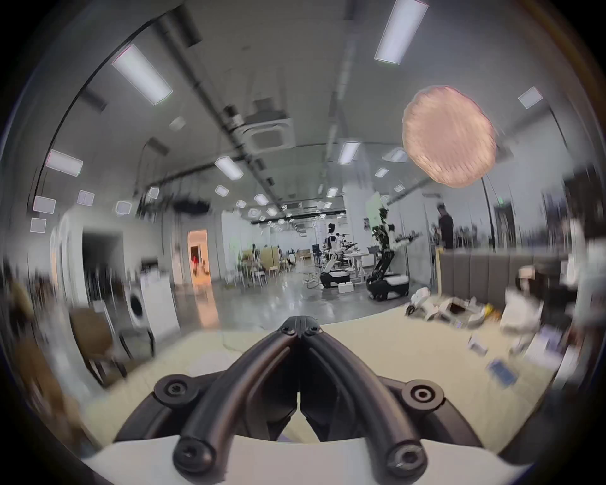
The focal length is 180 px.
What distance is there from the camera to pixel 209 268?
6.80 metres

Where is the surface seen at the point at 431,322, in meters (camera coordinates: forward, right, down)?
(0.794, 0.742, 0.456)

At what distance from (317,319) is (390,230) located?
69.11 inches

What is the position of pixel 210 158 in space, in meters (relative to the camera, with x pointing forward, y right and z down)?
(5.947, -3.678, -3.325)

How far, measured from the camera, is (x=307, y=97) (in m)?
3.93

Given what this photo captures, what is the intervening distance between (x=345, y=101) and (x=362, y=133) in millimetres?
1943

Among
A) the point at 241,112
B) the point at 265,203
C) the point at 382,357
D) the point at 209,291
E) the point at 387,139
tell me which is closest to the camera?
the point at 382,357

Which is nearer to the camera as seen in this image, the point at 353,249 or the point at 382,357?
the point at 382,357

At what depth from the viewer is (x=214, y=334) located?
1095 millimetres

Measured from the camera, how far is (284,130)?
2.98 m

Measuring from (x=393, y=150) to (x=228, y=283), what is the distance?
890.4cm

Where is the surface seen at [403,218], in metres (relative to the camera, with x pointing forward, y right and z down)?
(3.382, 2.115, -0.526)

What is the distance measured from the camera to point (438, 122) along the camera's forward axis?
918 millimetres

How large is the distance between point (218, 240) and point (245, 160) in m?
3.83

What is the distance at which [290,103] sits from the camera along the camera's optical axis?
162.88 inches

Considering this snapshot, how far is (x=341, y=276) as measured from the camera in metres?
4.06

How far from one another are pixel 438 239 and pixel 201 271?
827.0 centimetres

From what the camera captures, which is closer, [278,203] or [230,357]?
[230,357]

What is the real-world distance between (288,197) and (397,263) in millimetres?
6093

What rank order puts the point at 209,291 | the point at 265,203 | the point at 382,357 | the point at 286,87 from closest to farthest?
the point at 382,357 < the point at 286,87 < the point at 209,291 < the point at 265,203

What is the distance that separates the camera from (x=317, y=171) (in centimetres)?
836.9

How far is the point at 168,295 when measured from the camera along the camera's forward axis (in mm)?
2098

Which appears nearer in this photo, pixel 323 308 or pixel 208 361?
pixel 208 361
